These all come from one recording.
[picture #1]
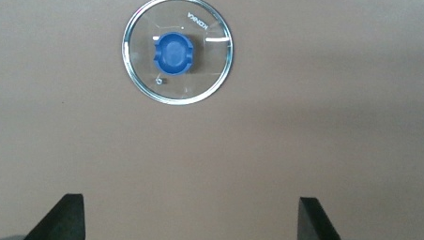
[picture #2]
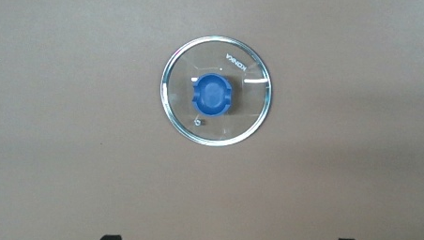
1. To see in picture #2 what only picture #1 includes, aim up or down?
down
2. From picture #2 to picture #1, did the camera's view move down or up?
down
